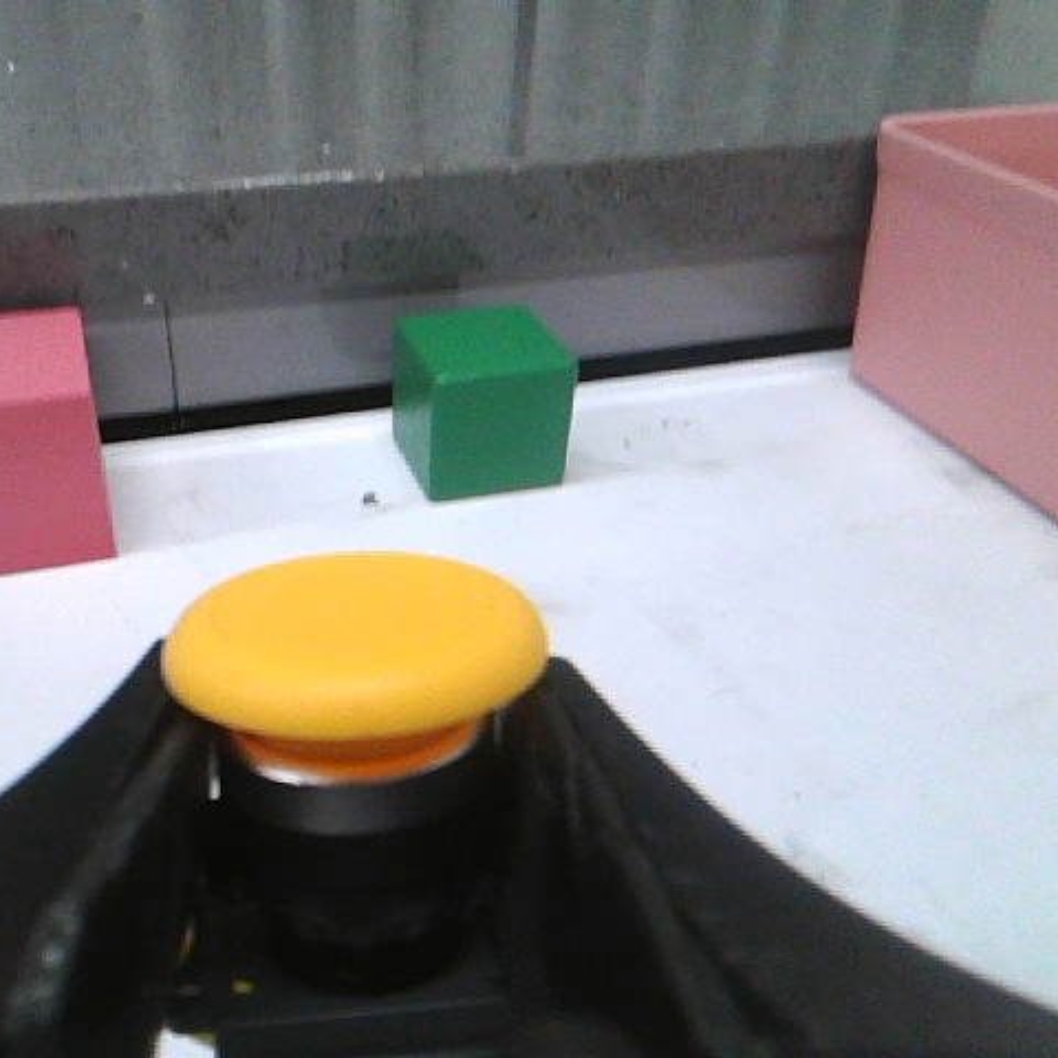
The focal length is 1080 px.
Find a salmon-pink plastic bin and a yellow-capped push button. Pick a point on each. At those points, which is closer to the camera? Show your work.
Salmon-pink plastic bin: pixel (966, 325), depth ~ 36.8 cm
Yellow-capped push button: pixel (366, 644), depth ~ 10.5 cm
Depths: 10.5 < 36.8
Closer to the camera: yellow-capped push button
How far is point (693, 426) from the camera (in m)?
0.406
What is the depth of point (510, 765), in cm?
11.0
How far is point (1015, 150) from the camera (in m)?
0.410
